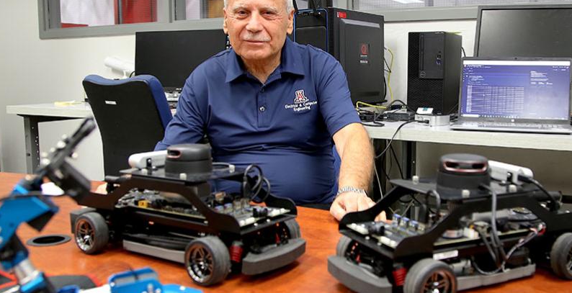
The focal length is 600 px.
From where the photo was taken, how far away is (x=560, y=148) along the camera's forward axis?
2134 mm

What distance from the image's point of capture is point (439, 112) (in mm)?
2718

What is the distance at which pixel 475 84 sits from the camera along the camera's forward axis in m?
2.50

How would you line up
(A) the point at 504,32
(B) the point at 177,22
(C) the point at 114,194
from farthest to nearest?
1. (B) the point at 177,22
2. (A) the point at 504,32
3. (C) the point at 114,194

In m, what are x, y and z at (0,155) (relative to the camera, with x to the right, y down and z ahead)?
(-2.26, 0.07, 4.90)

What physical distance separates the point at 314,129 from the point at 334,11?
3.17 ft

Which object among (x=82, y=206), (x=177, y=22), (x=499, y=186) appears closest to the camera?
(x=499, y=186)

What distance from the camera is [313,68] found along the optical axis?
1.95 m

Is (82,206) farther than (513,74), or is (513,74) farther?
(513,74)

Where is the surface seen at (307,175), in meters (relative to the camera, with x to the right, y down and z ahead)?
(0.07, 0.09, 1.85)

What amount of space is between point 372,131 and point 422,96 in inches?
17.1

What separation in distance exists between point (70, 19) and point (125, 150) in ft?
8.39

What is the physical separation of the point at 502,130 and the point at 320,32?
0.93m

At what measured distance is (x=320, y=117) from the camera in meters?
1.94

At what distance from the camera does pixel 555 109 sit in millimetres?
2359

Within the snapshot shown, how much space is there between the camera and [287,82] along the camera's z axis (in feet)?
6.29

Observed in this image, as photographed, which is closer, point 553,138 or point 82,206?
point 82,206

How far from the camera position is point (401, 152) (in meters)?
3.23

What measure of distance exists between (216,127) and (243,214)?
0.97 m

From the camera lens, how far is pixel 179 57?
364 centimetres

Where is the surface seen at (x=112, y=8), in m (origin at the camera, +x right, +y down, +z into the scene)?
(-1.30, -1.03, 4.59)

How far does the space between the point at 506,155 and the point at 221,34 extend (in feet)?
5.64

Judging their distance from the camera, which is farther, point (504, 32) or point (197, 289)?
point (504, 32)
